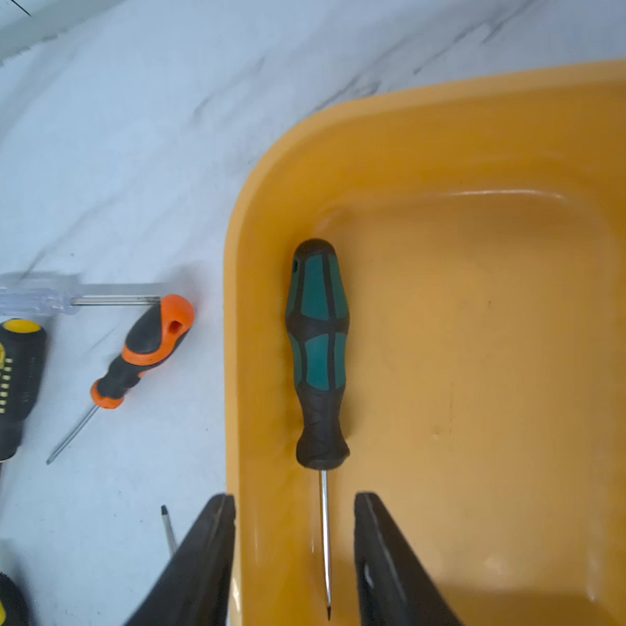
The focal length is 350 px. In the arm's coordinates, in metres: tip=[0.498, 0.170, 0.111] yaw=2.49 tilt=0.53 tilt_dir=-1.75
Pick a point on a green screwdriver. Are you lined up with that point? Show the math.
Green screwdriver: at (318, 346)
Where the gripper would land: (335, 431)
Error right in the image ≈ -0.006 m
Error up in the image ≈ 0.038 m
Image right, in the arm's axes = (cos(yaw), sin(yaw)) = (cos(2.49), sin(2.49)) = (-0.795, 0.606)
Image up, in the arm's axes = (-sin(yaw), cos(yaw)) = (-0.606, -0.795)
Move = error right × image right + error up × image up = -0.006 × (-0.795, 0.606) + 0.038 × (-0.606, -0.795) = (-0.018, -0.034) m
Target = tip + move = (0.498, 0.170) + (-0.018, -0.034) = (0.480, 0.136) m
Distance to move = √((-0.018)² + (-0.034)²) = 0.038 m
Lined up (within 0.02 m)? 0.038 ≥ 0.02, so no
